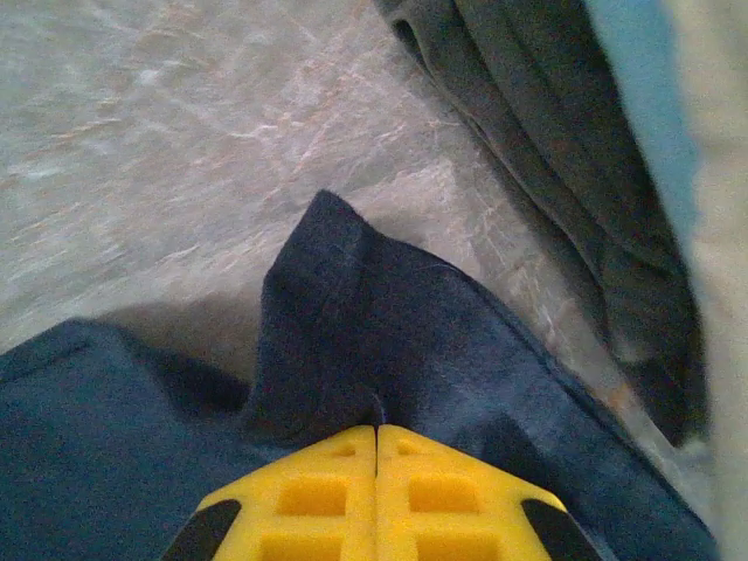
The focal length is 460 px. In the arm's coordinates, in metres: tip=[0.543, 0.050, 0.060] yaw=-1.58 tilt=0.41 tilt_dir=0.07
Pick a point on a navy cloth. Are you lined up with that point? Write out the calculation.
Navy cloth: pixel (339, 339)
Where the gripper would land: (383, 398)
Gap right in the picture ≈ -0.012 m
Gap up in the picture ≈ 0.016 m
Picture right, in the arm's axes = (cos(yaw), sin(yaw)) = (cos(-1.58), sin(-1.58)) = (-0.009, -1.000)
Picture up, in the arm's axes = (-sin(yaw), cos(yaw)) = (1.000, -0.009)
Move = gap right × picture right + gap up × picture up = -0.012 × (-0.009, -1.000) + 0.016 × (1.000, -0.009) = (0.016, 0.012) m
Target = tip + move = (0.543, 0.050) + (0.016, 0.012) = (0.559, 0.062) m
Length of the move = √(0.016² + 0.012²) = 0.02000 m
Lined up (within 0.02 m)? 0.02000 ≥ 0.02, so no
